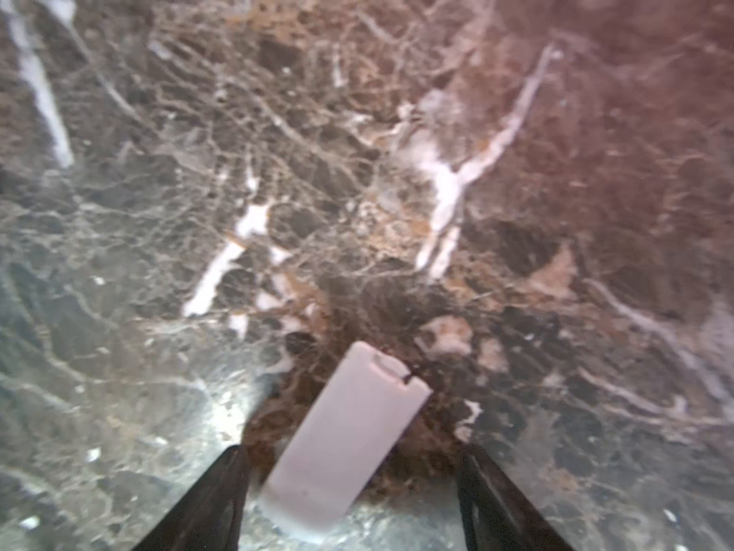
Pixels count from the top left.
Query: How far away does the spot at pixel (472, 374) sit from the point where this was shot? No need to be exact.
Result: It's about 96 millimeters away.
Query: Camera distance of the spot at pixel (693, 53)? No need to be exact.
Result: 95 millimeters from the camera.
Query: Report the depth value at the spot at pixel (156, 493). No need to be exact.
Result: I'd estimate 93 millimeters.
